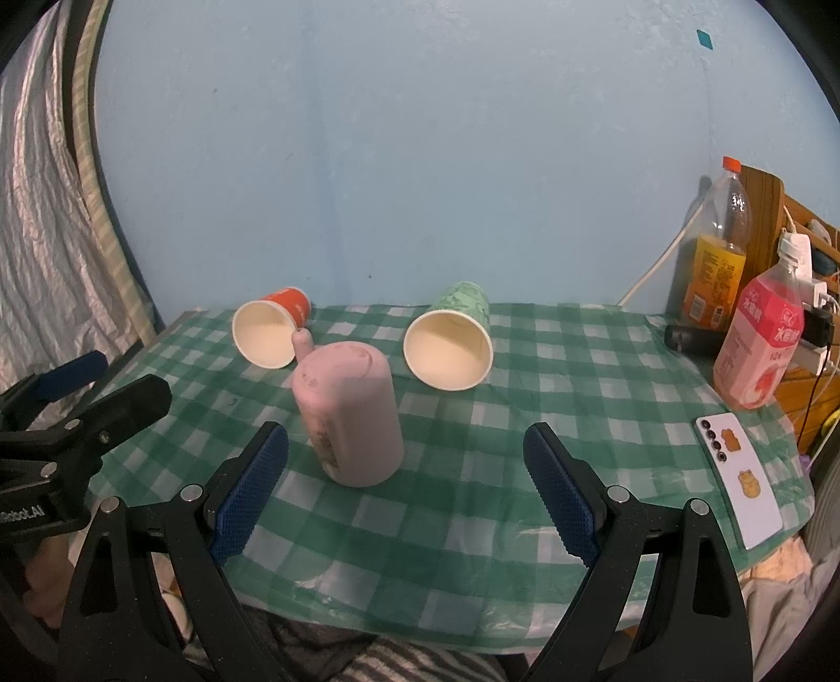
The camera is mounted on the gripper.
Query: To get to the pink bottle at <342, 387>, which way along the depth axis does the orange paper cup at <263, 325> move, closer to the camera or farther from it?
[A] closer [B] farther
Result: A
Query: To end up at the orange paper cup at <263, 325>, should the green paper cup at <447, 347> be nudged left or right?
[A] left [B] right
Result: A
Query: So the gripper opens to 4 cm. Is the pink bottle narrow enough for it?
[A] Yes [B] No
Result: B
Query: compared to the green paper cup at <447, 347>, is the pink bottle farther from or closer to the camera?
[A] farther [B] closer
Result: B
